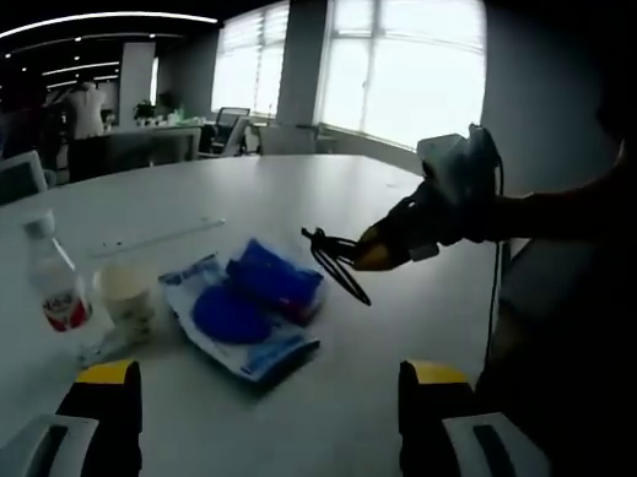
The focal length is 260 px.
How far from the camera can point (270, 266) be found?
0.373 m

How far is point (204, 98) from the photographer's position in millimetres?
4103

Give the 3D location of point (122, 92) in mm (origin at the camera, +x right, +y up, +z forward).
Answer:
(-3845, 3057, 3539)

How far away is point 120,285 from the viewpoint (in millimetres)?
216

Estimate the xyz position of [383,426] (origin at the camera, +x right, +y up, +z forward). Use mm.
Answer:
(77, -197, 219)

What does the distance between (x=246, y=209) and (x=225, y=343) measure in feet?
1.268

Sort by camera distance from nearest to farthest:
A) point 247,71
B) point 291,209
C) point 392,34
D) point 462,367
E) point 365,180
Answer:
point 462,367 → point 291,209 → point 365,180 → point 392,34 → point 247,71

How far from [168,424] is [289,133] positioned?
70.03 inches

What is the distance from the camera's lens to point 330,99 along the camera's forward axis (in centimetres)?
276.6

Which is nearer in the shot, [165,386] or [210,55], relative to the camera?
[165,386]

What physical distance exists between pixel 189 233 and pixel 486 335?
0.586 meters

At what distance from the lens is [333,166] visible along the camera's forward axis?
109.9 centimetres

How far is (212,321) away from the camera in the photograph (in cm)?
29.5

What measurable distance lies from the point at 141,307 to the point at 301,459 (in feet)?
0.751

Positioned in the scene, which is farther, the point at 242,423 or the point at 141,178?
the point at 141,178

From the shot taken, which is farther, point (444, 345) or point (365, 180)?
point (365, 180)

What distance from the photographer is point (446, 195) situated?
231 mm

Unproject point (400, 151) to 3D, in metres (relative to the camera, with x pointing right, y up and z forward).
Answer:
(0.806, 0.826, 2.320)

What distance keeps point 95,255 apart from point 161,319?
0.234 metres

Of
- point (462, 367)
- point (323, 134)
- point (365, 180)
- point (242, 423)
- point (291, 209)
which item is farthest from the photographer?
point (323, 134)

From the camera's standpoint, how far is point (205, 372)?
24.0cm

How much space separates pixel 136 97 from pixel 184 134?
15.555 feet

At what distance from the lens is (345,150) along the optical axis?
2744 mm
